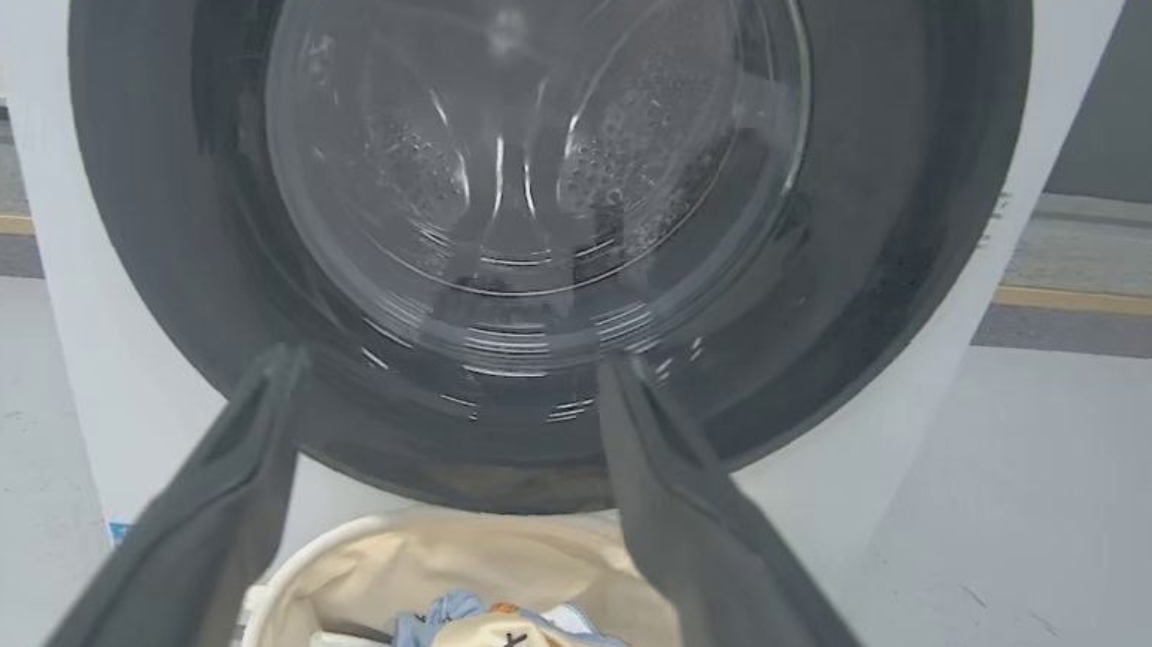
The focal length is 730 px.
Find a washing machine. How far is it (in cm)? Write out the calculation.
Location: (544, 70)
Endpoints: (24, 179), (1044, 179)
Size in pixels = 1044 - 24 = 1020 px
Real size ≈ 58.9 cm
Distance from the camera = focal length * real size / size in pixels = 730 * 58.9 / 1020 = 42.2 cm
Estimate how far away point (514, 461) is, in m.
0.48
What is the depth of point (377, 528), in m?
0.53
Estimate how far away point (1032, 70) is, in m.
0.34
